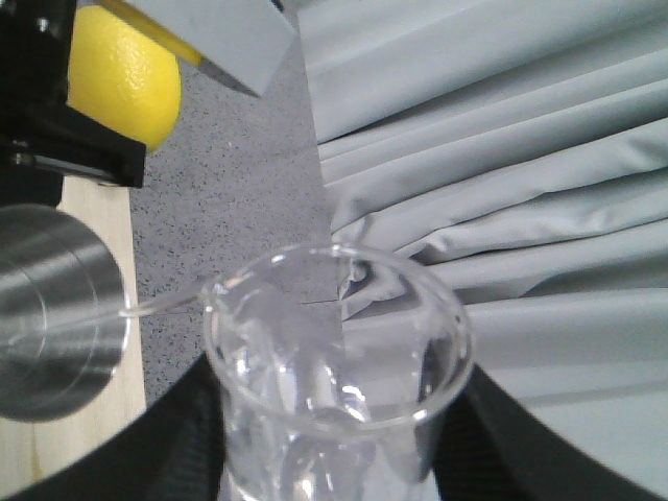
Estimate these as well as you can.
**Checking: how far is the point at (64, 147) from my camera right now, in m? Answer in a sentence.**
The distance between the lens and the point at (64, 147) is 0.175 m.

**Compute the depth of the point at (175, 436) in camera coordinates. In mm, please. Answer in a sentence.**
Measured from the camera, the point at (175, 436) is 76 mm away.

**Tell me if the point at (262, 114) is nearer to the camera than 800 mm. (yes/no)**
Yes

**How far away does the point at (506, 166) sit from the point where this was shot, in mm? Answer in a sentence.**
The estimated depth of the point at (506, 166) from the camera is 569 mm.

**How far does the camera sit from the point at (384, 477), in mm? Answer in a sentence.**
In camera coordinates, the point at (384, 477) has a depth of 91 mm.

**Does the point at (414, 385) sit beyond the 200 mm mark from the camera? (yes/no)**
No

